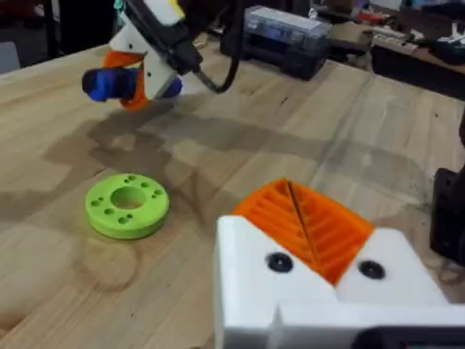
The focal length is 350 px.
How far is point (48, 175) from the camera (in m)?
0.42
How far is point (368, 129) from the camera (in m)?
0.64
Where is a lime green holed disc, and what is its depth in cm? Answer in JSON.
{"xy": [128, 202], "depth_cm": 39.9}
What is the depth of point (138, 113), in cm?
57.3
